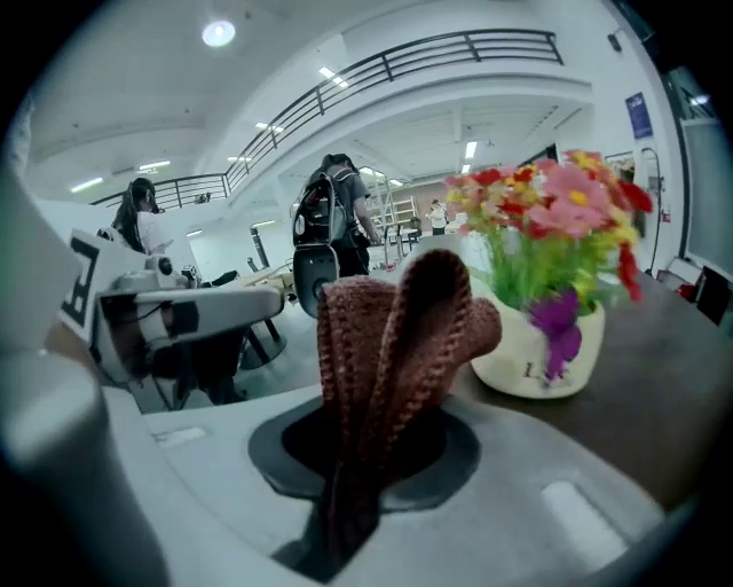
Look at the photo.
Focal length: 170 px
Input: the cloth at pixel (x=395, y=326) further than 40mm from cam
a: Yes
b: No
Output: a
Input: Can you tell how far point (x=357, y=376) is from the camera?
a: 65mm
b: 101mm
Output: a
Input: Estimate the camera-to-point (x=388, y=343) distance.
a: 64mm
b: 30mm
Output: a
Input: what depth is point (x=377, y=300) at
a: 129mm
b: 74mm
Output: b
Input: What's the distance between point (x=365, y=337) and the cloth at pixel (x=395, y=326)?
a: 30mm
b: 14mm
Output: b
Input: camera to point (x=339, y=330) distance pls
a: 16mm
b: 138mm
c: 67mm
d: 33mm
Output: c
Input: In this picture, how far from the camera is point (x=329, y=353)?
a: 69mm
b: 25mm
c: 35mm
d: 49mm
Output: a
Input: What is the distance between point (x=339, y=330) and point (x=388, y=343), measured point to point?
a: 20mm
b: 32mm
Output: a
